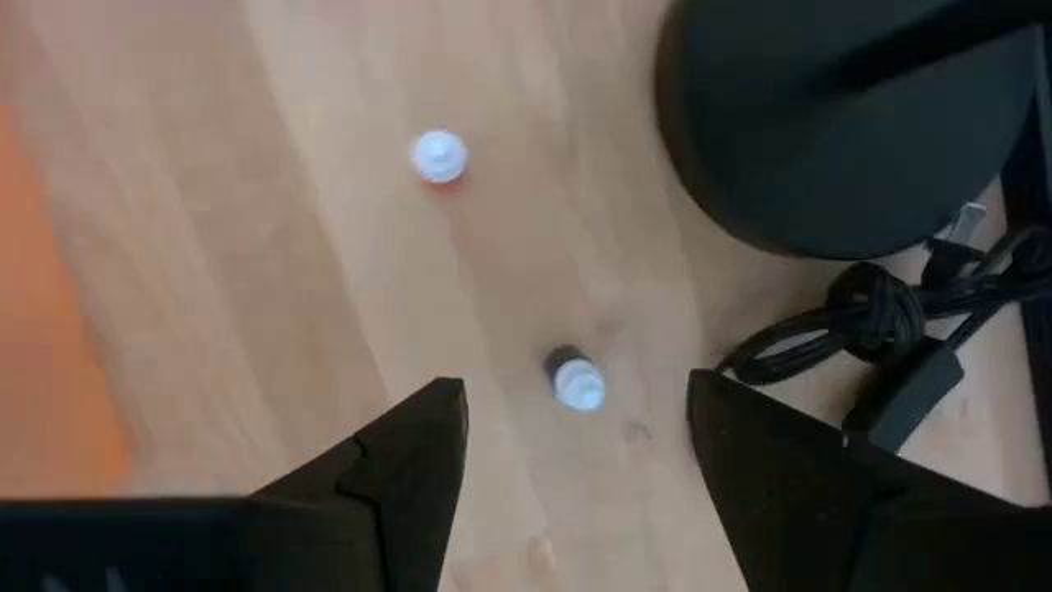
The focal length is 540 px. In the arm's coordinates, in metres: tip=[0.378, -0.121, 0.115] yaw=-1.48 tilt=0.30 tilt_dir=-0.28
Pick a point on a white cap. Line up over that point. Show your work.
White cap: at (574, 382)
Where the gripper would land: (524, 320)
Error right in the image ≈ 0.015 m
Error up in the image ≈ -0.018 m
Image right, in the arm's axes = (cos(yaw), sin(yaw)) = (cos(-1.48), sin(-1.48)) = (0.091, -0.996)
Image up, in the arm's axes = (-sin(yaw), cos(yaw)) = (0.996, 0.091)
Move = error right × image right + error up × image up = 0.015 × (0.091, -0.996) + (-0.018) × (0.996, 0.091) = (-0.017, -0.017) m
New position = tip + move = (0.378, -0.121) + (-0.017, -0.017) = (0.361, -0.138) m
Distance to move = √((-0.017)² + (-0.017)²) = 0.024 m
Lined up to begin with (within 0.02 m)? 0.024 ≥ 0.02, so no
